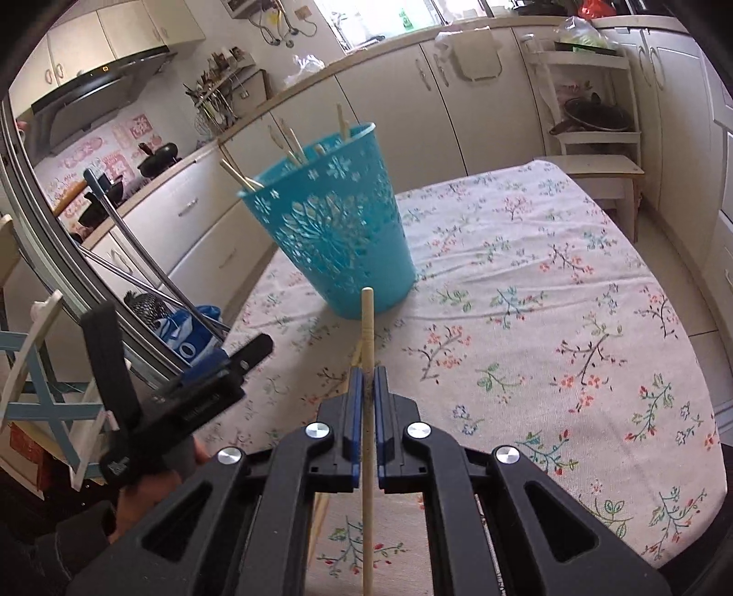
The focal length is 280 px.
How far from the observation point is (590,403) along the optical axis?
13.1 centimetres

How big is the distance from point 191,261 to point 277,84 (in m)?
1.248

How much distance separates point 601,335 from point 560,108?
100.0 centimetres

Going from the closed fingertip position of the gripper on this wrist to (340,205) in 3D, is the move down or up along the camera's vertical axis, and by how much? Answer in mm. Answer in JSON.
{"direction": "up", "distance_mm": 110}

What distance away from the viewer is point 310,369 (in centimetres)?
26.1

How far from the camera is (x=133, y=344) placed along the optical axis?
45.7cm

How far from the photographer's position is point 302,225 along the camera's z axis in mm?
202

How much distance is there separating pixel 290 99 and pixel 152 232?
0.839 m

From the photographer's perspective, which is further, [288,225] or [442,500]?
[288,225]

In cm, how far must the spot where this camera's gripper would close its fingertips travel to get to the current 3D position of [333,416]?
4.4

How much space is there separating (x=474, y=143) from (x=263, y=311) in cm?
107.7

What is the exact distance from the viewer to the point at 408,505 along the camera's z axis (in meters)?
0.142

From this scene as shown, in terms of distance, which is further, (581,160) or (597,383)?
(581,160)

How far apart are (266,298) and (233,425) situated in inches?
7.71

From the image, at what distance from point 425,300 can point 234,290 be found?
1289 millimetres

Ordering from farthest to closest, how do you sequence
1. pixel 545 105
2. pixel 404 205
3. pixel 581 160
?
pixel 545 105, pixel 581 160, pixel 404 205

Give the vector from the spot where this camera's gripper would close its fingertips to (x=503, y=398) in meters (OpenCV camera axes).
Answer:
(0.090, 0.025, 0.038)

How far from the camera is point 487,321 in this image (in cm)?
21.7

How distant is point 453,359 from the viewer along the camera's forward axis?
20.7 cm

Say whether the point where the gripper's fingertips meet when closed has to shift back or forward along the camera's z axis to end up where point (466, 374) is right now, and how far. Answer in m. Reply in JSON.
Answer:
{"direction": "forward", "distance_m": 0.064}

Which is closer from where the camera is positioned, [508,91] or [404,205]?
[404,205]

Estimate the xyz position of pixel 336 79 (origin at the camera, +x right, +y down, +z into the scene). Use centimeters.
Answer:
(-13.1, -94.1, 88.0)

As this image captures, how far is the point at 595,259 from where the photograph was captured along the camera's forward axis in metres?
0.200

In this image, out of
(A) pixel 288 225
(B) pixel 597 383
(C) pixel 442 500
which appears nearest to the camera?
(C) pixel 442 500

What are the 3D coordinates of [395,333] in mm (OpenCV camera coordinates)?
(25, 23, 252)

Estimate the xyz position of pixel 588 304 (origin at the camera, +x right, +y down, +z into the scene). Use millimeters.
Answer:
(179, -2, 178)

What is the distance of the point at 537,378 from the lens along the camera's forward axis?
0.164 meters
